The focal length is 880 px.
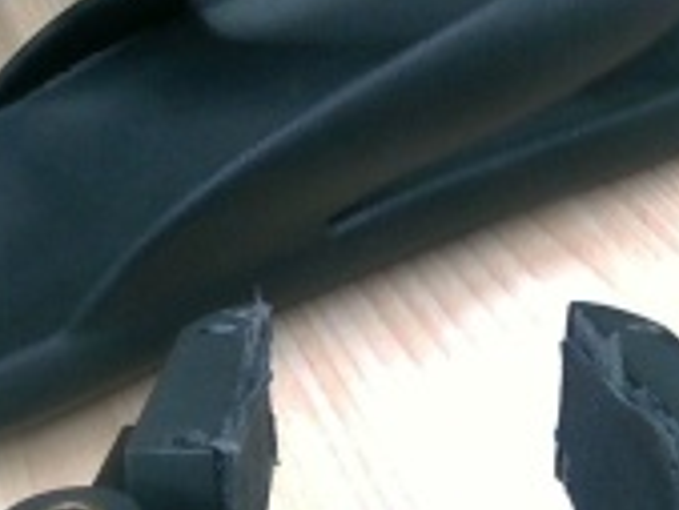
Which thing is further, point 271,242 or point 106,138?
point 106,138

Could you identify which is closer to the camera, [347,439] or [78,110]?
[347,439]

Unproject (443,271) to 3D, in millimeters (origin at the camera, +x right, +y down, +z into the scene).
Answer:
(25, 4, 205)

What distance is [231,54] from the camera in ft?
0.726

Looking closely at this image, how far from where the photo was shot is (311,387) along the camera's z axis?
194mm

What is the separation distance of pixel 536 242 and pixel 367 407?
0.185 ft

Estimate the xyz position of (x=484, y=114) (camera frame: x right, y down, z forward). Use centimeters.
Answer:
(3.0, -2.9, 18.2)

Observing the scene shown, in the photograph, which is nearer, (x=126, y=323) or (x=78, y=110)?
(x=126, y=323)

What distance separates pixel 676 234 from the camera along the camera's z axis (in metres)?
0.200

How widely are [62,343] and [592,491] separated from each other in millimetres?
125

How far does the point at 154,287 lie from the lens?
0.180 metres

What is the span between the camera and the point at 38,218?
0.201 meters

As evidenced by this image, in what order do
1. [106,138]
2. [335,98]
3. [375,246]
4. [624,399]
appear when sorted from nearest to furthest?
[624,399], [335,98], [375,246], [106,138]

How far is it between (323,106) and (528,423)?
0.251 feet

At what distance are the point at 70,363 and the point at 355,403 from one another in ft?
0.201

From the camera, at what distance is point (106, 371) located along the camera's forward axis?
187 mm

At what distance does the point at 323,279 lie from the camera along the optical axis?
19.3 centimetres

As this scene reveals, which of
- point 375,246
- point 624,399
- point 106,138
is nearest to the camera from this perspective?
point 624,399

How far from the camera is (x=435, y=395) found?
0.187m

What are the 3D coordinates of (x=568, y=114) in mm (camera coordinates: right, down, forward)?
(50, -30, 194)

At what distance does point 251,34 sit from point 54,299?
0.273ft

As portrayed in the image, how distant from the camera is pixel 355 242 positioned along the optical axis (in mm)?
189
